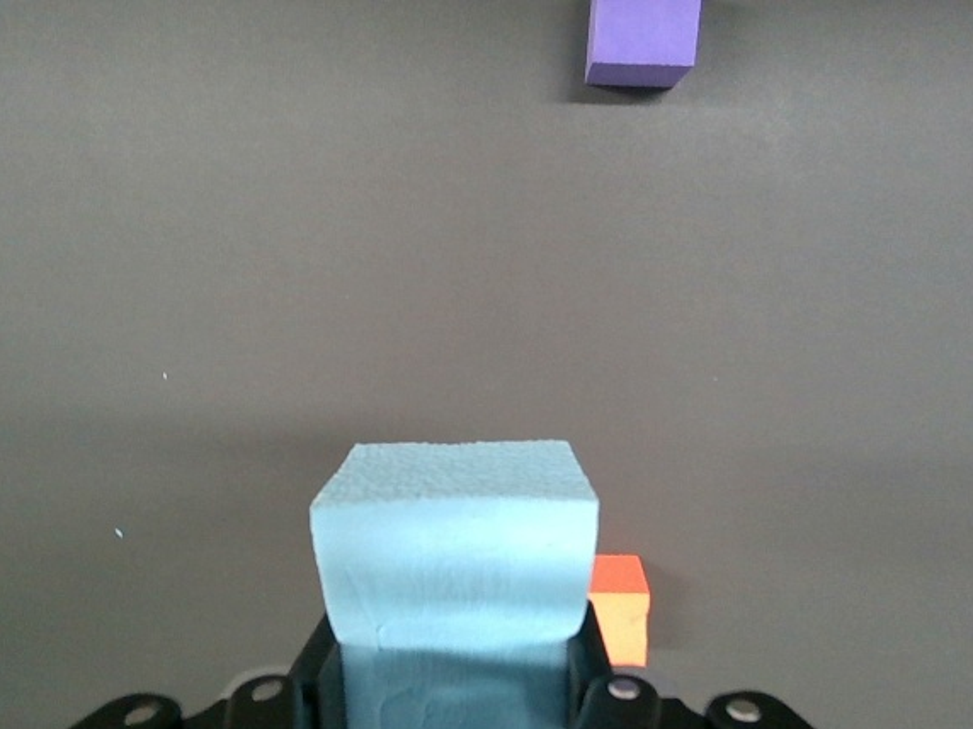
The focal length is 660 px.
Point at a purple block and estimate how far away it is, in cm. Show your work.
Position in the image: (643, 41)
Edge pixels: (589, 40), (696, 45)
Size in pixels = sqrt((696 - 589)^2 + (45 - 40)^2) = 107 px
True size ≈ 6.4 cm
Distance from the camera = focal length * true size / size in pixels = 660 * 6.4 / 107 = 39.5 cm
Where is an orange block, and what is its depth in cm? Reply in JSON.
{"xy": [620, 590], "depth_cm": 48.6}
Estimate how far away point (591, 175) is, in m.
0.47
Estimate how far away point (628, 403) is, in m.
0.51
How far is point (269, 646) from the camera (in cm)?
58.4
